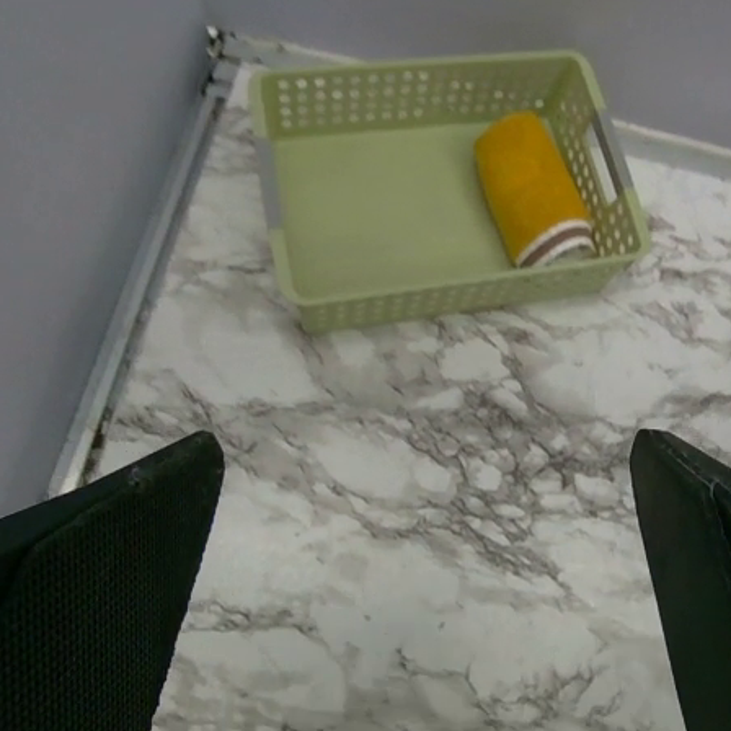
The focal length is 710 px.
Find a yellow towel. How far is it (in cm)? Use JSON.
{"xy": [537, 208], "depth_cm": 59.4}
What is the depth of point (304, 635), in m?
0.507
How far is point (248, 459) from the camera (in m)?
0.542
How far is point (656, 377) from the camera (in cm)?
62.1
